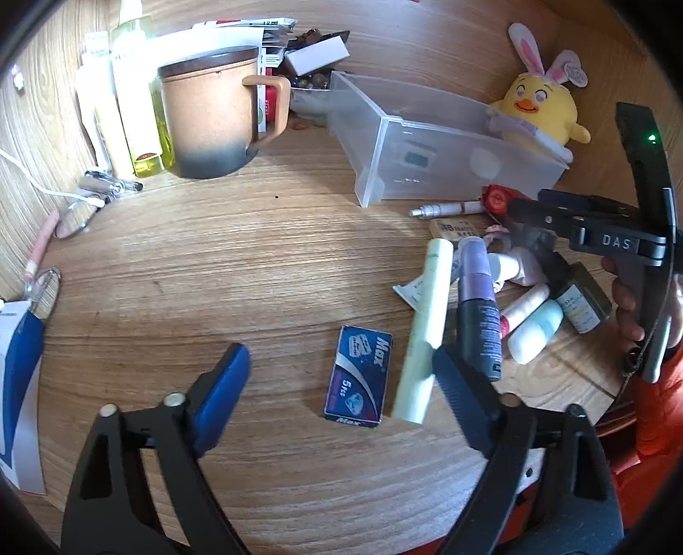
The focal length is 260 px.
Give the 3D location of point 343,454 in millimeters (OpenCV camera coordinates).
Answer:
(1, 83, 103)

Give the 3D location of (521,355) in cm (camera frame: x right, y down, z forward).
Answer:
(11.4, 5.0, 13.2)

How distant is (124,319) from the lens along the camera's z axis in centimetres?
12.3

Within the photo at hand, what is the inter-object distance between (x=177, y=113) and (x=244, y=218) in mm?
109

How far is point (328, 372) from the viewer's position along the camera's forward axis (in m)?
0.127

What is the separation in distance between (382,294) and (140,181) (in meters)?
0.266

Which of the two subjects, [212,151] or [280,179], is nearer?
[212,151]

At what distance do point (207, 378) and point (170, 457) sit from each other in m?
0.038

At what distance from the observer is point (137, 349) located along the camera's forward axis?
11.5cm

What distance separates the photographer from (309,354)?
0.432 feet

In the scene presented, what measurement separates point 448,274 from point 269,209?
137 millimetres

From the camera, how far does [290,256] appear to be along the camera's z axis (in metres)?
0.168

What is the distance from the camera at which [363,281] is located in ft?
0.536

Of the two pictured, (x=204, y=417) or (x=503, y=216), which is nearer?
(x=204, y=417)

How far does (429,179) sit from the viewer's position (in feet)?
0.655

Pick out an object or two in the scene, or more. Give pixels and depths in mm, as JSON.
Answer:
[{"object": "bin", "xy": [427, 145], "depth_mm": 168}, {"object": "blue Max box", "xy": [360, 376], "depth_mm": 120}, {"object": "orange mug", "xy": [209, 115], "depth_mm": 156}, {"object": "pale green tube", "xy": [422, 333], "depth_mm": 121}, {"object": "wooden desk", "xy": [213, 278], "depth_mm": 151}]

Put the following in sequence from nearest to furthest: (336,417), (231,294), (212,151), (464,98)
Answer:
(336,417) → (231,294) → (212,151) → (464,98)

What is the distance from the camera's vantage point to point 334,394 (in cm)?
11.3
